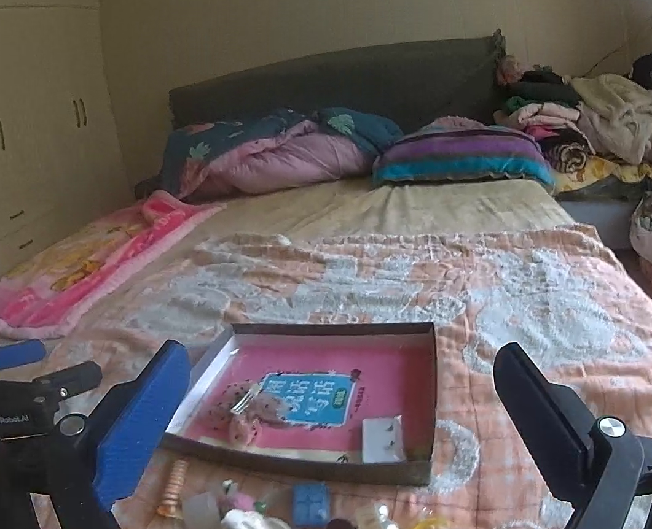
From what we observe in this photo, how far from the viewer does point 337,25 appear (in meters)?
2.003

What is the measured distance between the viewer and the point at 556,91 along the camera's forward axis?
1433 millimetres

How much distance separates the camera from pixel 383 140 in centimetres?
140.0

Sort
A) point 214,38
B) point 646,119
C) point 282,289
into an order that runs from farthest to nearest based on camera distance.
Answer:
1. point 214,38
2. point 646,119
3. point 282,289

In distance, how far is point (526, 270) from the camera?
0.617m

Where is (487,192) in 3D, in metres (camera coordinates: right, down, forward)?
(0.490, -0.216, 1.060)

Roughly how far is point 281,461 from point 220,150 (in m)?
1.319

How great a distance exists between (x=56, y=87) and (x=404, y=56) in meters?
2.432

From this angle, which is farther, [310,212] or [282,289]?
[310,212]

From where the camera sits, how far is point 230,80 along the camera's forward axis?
217.0 centimetres

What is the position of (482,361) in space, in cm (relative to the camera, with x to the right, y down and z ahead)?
(19.4, 12.5, 43.4)

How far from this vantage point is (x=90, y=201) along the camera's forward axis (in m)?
2.462

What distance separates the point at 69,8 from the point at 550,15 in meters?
3.427

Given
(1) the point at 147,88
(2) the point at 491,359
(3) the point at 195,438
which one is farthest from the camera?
(1) the point at 147,88

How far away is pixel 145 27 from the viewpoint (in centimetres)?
222.2

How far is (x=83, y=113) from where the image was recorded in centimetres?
229.0

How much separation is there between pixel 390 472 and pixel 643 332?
1.305 ft

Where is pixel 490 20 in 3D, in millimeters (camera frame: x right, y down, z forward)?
(963, -1435, 1731)

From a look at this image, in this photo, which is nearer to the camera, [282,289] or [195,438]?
[195,438]

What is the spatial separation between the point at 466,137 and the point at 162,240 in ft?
3.498

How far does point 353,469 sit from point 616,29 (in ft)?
8.581

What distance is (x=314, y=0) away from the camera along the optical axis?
1.960 metres

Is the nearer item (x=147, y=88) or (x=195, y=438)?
(x=195, y=438)
